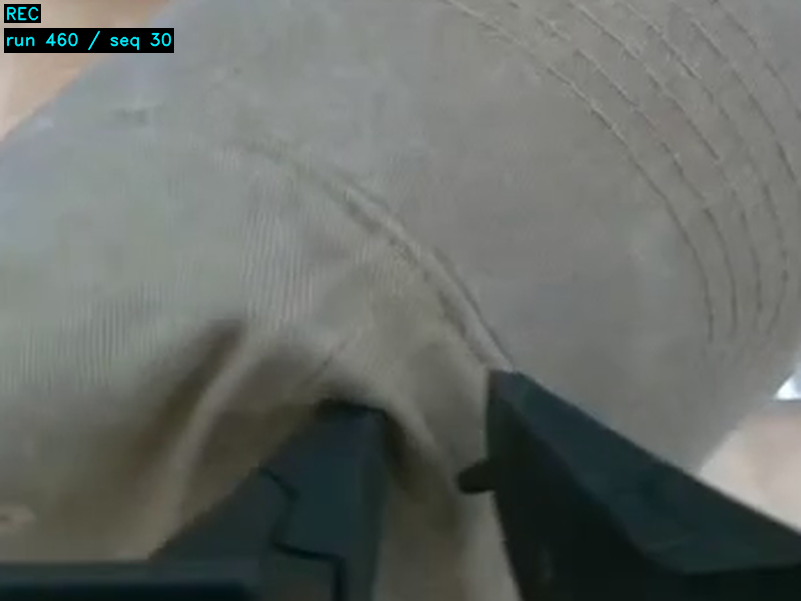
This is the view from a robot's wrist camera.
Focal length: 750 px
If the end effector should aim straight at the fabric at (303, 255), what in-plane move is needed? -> left by 0.7 inches and up by 0.7 inches
